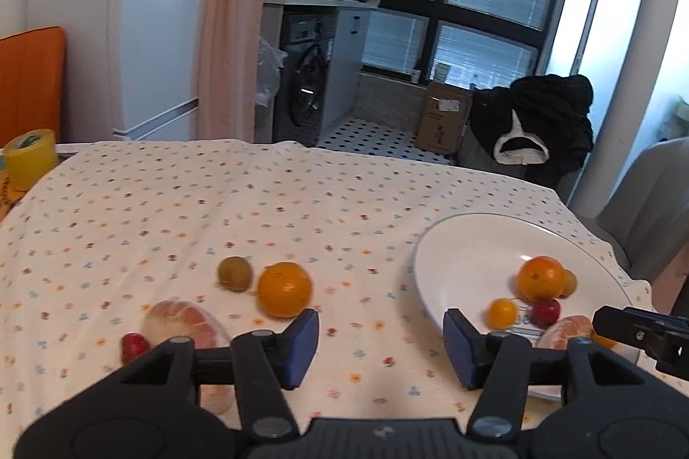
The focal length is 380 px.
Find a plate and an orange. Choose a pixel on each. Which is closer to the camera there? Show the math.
Plate: pixel (468, 258), depth ~ 33.6 cm
Orange: pixel (284, 286), depth ~ 24.7 cm
Compare the depths: 24.7 < 33.6
Closer to the camera: orange
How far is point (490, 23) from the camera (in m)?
2.312
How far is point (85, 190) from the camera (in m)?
0.318
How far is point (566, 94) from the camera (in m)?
1.102
